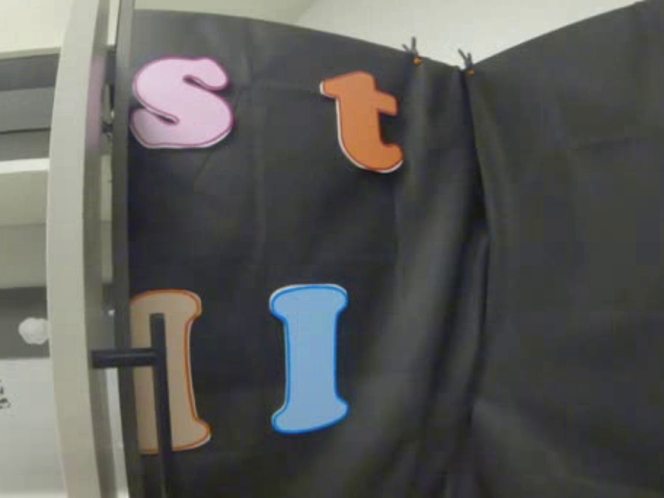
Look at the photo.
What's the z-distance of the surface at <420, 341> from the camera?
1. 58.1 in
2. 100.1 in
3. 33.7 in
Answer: 3.
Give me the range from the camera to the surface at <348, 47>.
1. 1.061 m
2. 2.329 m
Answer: 1.
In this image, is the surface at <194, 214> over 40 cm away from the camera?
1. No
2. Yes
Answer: 2.
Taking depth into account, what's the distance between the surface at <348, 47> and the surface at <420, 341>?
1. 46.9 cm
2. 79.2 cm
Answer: 2.
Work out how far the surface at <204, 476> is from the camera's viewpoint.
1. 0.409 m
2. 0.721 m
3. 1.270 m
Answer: 2.
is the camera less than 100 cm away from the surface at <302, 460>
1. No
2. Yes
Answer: 2.
